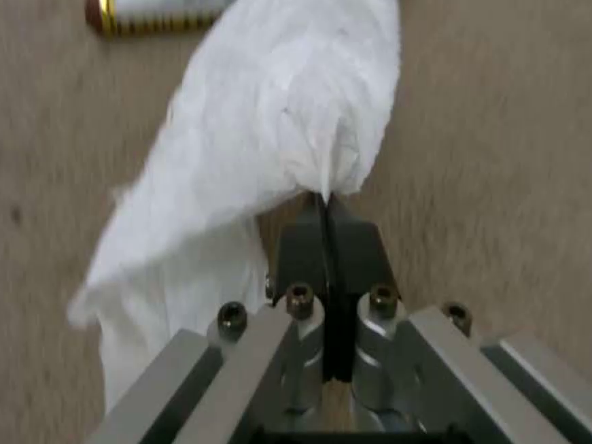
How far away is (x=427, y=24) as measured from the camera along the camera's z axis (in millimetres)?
211

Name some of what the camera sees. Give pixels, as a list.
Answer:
- tissue wad (268, 119)

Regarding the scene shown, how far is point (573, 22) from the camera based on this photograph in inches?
9.23

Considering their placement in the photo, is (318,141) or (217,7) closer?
(318,141)

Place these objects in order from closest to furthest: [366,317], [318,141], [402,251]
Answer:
[366,317] → [318,141] → [402,251]

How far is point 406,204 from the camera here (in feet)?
0.548

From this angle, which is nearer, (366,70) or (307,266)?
(307,266)

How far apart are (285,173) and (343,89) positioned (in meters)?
0.034

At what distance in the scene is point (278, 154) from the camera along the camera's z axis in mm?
132

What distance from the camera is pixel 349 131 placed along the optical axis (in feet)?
0.426

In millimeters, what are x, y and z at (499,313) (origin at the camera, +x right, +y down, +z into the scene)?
(97, 33, 158)

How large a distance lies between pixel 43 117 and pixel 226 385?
5.86 inches

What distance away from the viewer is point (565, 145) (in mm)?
195

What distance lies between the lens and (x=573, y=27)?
0.232 meters

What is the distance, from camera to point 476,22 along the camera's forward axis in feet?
0.715

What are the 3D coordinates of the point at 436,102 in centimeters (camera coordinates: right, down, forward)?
(8.1, -5.1, 19.1)

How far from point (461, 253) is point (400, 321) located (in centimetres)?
9.7

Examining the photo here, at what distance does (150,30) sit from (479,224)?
0.191 metres
